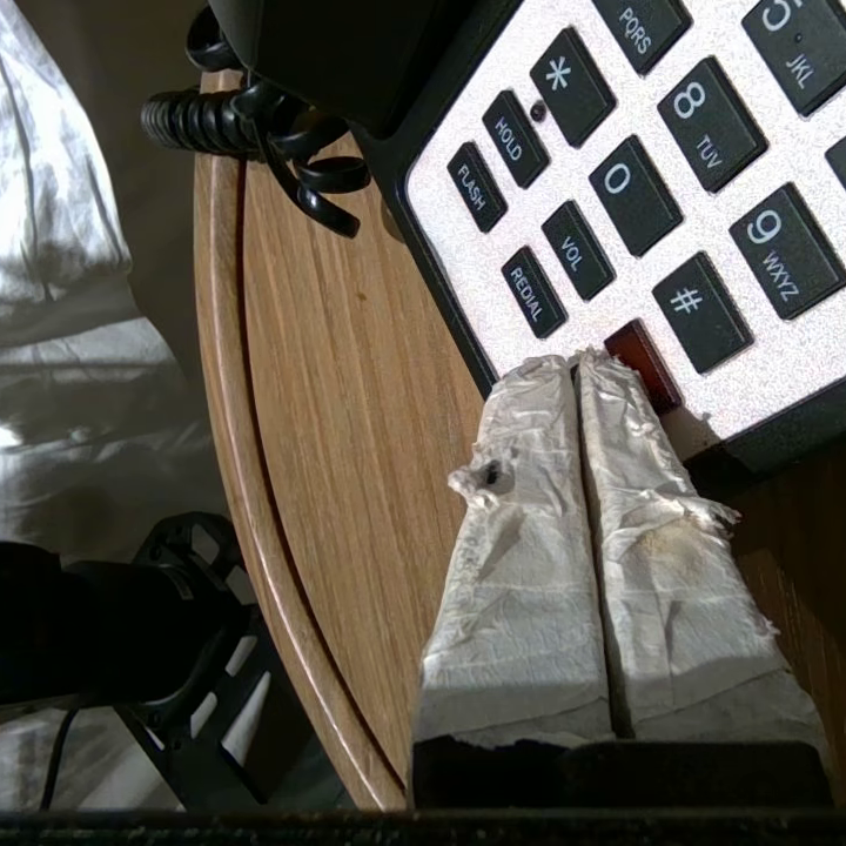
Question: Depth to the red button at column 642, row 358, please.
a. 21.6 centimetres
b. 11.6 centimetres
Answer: b.

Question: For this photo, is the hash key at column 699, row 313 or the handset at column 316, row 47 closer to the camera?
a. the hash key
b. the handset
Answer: a.

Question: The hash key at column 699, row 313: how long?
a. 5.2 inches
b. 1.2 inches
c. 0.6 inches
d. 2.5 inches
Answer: c.

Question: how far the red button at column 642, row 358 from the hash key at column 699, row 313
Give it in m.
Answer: 0.013 metres

